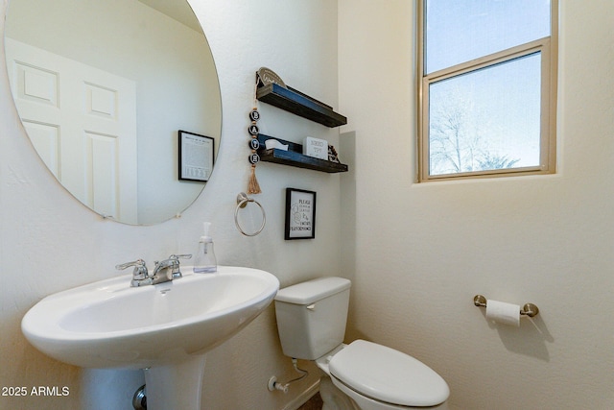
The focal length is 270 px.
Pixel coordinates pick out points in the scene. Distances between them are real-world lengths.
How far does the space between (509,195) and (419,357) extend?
37.8 inches

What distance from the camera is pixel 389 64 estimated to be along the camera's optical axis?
1565mm

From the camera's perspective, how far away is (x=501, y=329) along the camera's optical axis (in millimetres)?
1226

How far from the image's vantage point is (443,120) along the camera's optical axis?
148 cm

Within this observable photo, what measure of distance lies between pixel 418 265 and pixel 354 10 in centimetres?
163

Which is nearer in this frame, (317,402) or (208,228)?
(208,228)

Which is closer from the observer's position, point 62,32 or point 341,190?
point 62,32

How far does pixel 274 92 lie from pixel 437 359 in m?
1.57

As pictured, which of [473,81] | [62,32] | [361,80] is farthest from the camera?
[361,80]

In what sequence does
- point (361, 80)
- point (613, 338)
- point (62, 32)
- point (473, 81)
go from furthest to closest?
point (361, 80) > point (473, 81) > point (613, 338) > point (62, 32)

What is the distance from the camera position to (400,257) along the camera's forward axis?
1.52 m

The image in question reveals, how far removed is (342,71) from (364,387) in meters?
1.75

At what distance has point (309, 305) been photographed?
1.20 meters

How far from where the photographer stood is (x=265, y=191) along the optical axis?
1.30 m

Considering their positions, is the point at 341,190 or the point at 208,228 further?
the point at 341,190

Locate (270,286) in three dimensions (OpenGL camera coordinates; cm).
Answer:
(-11, -24, -78)

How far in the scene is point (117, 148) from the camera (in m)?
0.85

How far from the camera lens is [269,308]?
131 centimetres

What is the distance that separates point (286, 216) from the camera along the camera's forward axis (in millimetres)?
1391

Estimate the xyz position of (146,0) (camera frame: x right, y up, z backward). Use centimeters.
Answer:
(-56, 71, -92)

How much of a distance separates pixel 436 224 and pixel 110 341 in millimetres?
1402

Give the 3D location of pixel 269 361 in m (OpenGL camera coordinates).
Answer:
(-0.19, -0.76, -1.30)

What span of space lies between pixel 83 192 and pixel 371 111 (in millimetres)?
1453
